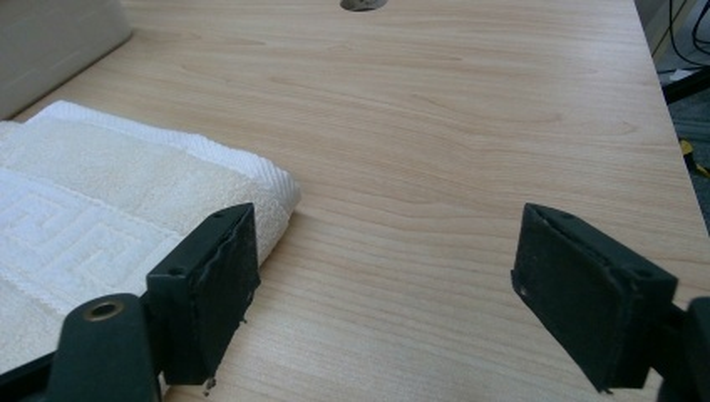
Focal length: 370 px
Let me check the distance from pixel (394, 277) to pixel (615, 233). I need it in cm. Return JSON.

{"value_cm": 10.9}

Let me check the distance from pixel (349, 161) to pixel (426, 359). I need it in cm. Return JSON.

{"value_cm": 12.0}

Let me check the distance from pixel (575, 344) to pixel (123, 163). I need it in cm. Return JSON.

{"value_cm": 19.1}

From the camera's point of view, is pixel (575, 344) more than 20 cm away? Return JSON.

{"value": false}

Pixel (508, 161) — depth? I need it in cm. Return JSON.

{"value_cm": 21.0}

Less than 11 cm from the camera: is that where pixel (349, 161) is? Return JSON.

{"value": false}

